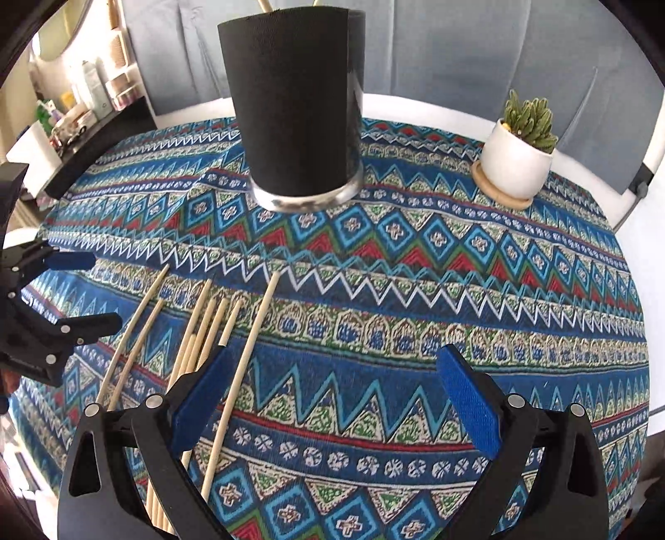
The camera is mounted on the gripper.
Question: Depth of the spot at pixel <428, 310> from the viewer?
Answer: It's about 16.1 cm away.

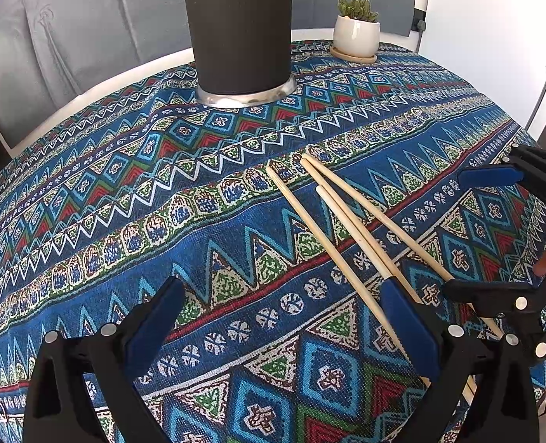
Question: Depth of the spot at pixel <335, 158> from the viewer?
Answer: It's about 17.0 cm away.

